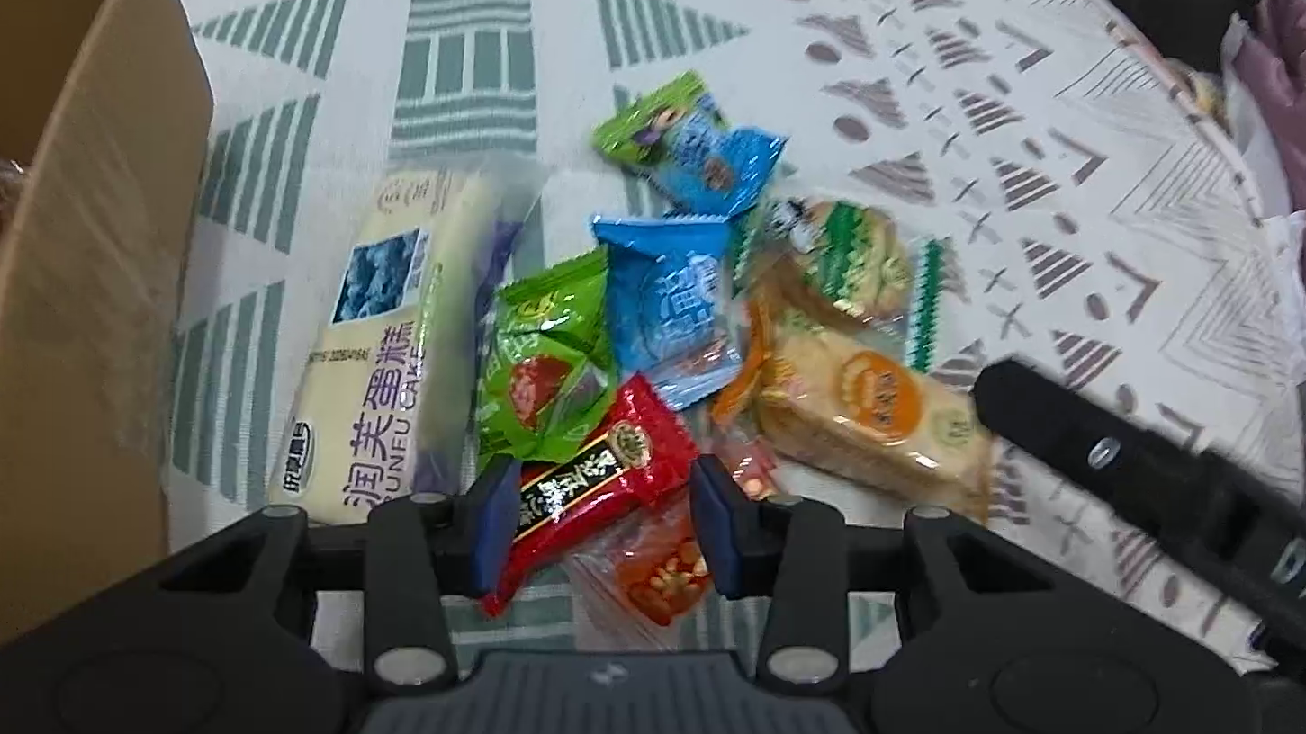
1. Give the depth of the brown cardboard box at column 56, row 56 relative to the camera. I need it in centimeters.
14.3 centimeters.
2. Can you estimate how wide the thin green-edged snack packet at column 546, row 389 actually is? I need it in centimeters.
3.3 centimeters.
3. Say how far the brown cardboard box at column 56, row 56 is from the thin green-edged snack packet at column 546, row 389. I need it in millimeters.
184 millimeters.
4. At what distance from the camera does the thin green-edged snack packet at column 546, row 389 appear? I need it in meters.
0.162 meters.
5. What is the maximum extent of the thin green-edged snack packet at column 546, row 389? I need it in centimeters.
5.0 centimeters.
